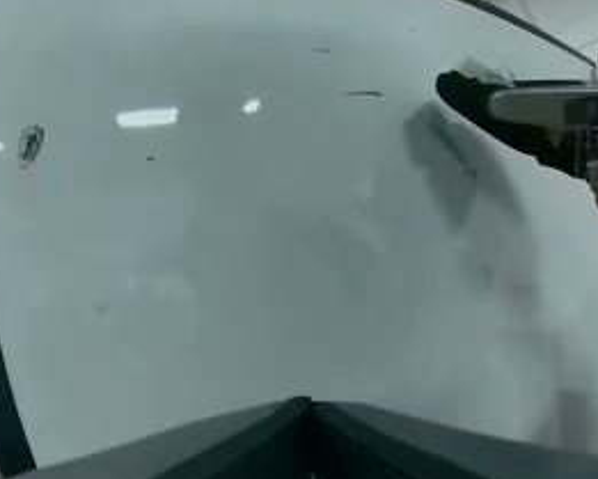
Query: From where this photo was taken, how far away is the surface at 457,230?
Result: approx. 30.2 cm
Query: From where this photo was taken, how far away is the surface at 372,280?
Result: approx. 25.1 cm
Query: From where this photo was taken, how far away is the surface at 583,143?
Result: approx. 23.4 cm
Query: From where this photo was taken, how far away is the surface at 589,97?
Result: approx. 20.3 cm
Query: From where this photo was taken, how far away is the surface at 292,241?
Result: approx. 22.9 cm
Query: From where this photo was taken, how far away is the surface at 184,35?
Result: approx. 22.1 cm
Query: Looking at this photo, what's the depth of the surface at 163,225?
Result: approx. 19.5 cm
